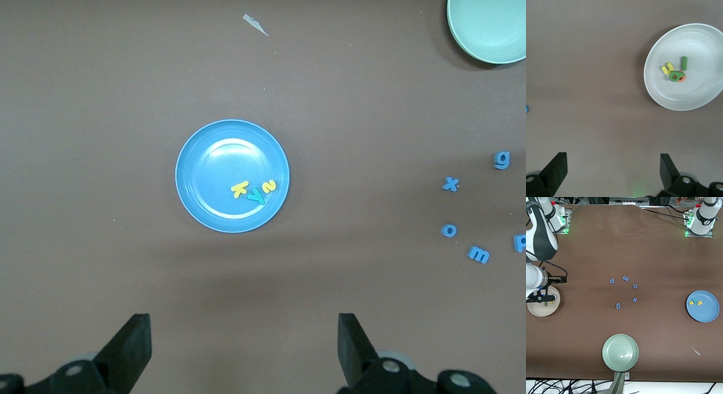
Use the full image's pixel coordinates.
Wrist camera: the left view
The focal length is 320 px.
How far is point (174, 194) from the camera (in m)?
0.578
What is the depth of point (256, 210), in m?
0.576
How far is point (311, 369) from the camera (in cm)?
62.4
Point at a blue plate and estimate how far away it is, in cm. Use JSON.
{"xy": [233, 175], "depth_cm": 57.2}
